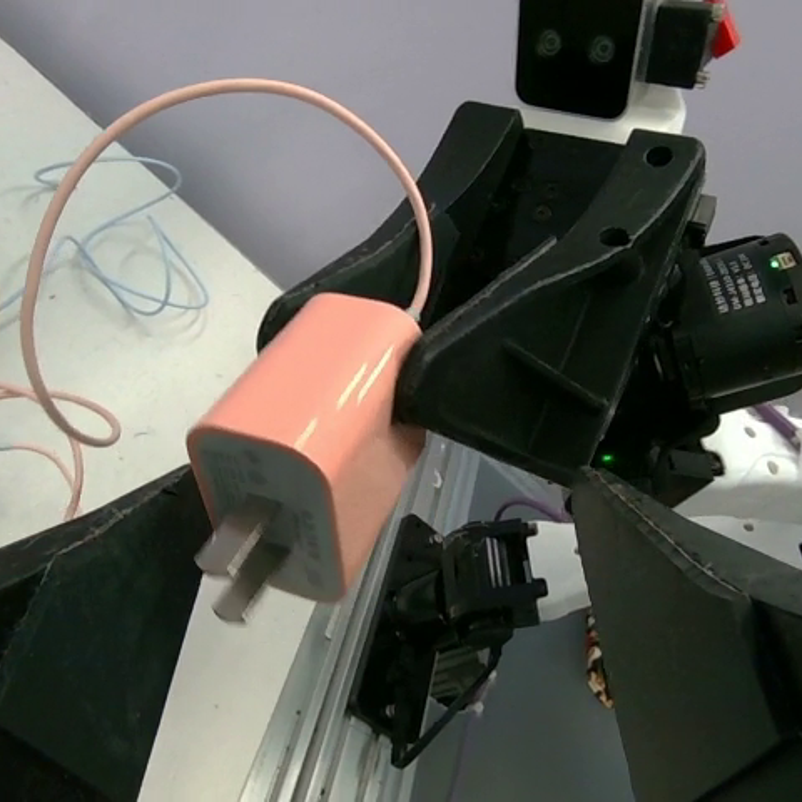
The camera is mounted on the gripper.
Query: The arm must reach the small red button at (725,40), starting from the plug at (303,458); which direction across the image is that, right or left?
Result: Right.
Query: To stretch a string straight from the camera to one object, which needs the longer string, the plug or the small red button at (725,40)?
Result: The small red button.
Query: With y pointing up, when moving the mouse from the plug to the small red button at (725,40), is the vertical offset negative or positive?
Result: Positive.
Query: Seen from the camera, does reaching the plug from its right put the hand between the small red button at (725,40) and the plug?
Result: Yes.
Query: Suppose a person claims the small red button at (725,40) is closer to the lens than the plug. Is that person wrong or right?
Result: Wrong.
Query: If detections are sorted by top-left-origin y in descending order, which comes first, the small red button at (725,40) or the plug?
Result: The plug.
